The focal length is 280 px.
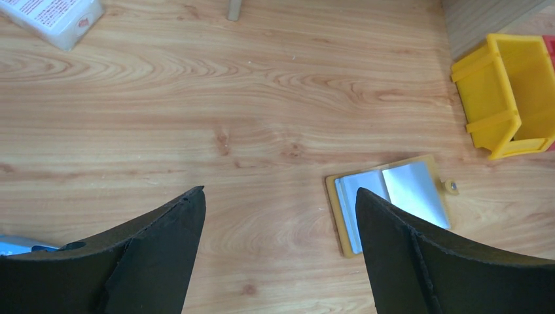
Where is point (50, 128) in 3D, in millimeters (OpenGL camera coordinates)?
(-242, 33, -291)

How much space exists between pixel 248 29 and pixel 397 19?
261 millimetres

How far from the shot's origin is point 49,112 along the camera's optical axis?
29.4cm

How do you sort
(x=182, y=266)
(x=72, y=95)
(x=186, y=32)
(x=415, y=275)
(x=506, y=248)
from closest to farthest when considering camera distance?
1. (x=415, y=275)
2. (x=182, y=266)
3. (x=72, y=95)
4. (x=186, y=32)
5. (x=506, y=248)

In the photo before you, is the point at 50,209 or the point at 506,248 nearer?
the point at 50,209

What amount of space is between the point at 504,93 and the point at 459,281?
44.4cm

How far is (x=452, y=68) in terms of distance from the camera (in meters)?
0.474

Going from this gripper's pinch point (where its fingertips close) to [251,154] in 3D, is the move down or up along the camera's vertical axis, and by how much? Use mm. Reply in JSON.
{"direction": "up", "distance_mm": 25}

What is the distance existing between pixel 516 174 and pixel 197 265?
0.516m

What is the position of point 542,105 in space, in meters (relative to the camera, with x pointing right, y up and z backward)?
(0.410, 0.086, -0.442)

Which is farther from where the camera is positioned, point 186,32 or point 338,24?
point 338,24

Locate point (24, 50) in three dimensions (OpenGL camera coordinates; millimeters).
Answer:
(-277, 117, -300)

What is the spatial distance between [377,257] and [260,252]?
22.7cm

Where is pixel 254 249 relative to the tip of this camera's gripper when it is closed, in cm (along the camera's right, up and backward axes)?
(-3.0, -8.5, -17.2)

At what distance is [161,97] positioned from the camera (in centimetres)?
33.0

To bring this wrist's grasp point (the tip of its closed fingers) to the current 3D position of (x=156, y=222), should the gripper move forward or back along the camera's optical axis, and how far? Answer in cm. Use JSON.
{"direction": "back", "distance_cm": 5.6}

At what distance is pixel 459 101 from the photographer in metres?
0.469

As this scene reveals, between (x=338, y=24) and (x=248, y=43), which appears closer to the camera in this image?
(x=248, y=43)

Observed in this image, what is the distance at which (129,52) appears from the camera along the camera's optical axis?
1.087 feet

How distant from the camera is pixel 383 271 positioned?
0.354ft

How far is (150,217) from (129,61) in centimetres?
29.8

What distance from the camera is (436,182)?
14.21 inches

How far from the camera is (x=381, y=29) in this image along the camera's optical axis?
17.91 inches

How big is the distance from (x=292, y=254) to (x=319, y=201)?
0.071 meters

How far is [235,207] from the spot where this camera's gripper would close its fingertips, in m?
0.188

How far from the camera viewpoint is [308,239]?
0.342 m

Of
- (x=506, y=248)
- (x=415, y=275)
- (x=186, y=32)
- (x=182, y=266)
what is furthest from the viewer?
(x=506, y=248)
